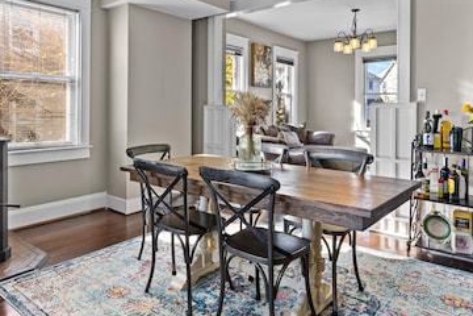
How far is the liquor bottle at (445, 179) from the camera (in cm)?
308.6
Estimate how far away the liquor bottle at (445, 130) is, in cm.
313.7
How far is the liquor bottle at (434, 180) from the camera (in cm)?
314.6
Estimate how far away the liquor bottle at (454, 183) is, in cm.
305.9
